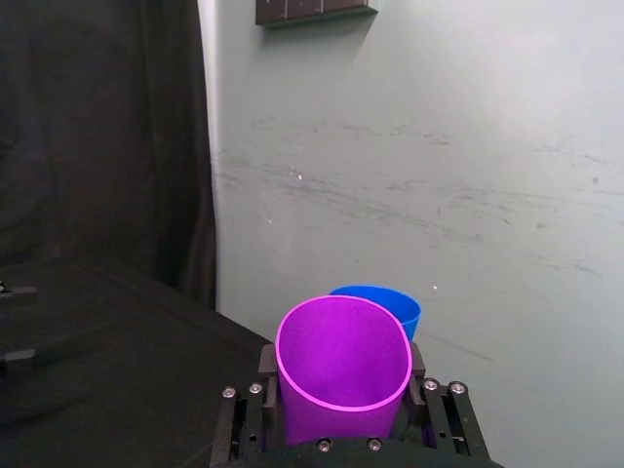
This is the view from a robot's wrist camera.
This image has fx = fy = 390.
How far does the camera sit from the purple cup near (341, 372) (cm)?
~17 centimeters

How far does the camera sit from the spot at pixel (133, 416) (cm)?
~38 centimeters

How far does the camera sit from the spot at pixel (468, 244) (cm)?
~60 centimeters

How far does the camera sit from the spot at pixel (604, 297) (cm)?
~50 centimeters

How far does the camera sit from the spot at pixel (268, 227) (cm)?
~90 centimeters

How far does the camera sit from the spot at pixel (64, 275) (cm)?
~69 centimeters

